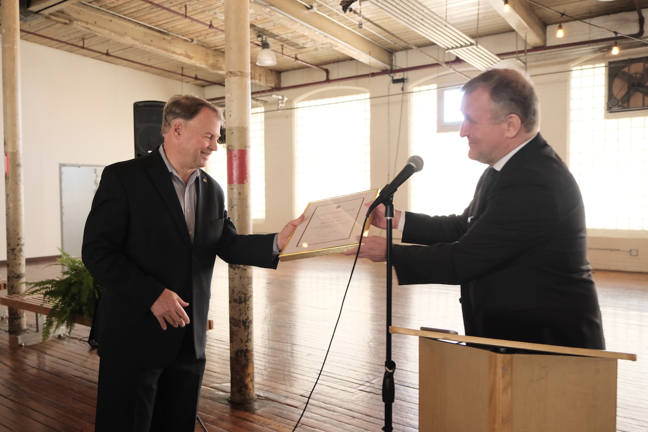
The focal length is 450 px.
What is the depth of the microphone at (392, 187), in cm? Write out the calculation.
Opposite edges: (366, 213), (423, 162)
Real size across the line of sight ≈ 27.5 cm
Apparent size = sqrt((423 - 366)^2 + (213 - 162)^2) = 76 px
Depth = focal length * real size / apparent size = 450 * 27.5 / 76 = 162.8 cm
